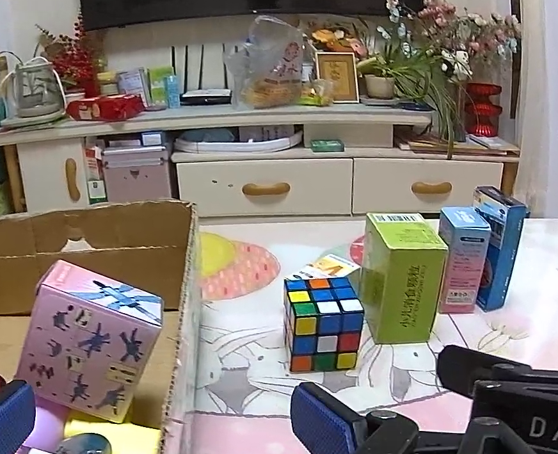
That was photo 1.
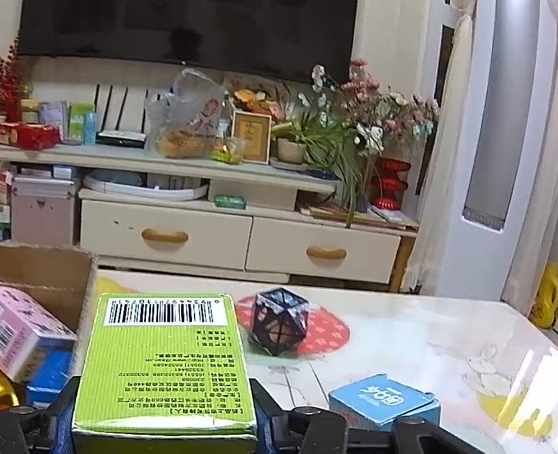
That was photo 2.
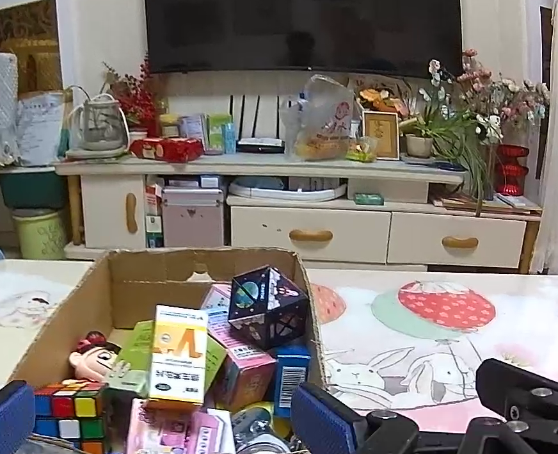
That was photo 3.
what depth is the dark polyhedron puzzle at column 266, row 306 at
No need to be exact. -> 36cm.
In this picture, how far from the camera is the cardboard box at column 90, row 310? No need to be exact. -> 42cm.
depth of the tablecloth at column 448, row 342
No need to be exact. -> 52cm.
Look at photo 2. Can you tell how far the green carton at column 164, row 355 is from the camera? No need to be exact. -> 13cm.
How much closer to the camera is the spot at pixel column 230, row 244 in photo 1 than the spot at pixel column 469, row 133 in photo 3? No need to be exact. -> 103cm.
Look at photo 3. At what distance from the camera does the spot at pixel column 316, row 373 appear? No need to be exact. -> 32cm.
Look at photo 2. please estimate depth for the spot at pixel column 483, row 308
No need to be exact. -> 70cm.
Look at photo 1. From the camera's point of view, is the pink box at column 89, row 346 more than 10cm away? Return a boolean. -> True
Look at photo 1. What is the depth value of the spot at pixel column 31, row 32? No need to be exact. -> 143cm.
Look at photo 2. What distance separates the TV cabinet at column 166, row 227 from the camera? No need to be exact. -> 139cm.
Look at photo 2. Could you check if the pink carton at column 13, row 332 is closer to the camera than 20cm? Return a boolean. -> False
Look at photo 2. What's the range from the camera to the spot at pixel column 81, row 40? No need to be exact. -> 141cm.
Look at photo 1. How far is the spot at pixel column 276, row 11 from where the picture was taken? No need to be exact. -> 146cm.
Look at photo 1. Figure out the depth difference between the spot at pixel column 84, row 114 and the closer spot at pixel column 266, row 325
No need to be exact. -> 94cm.
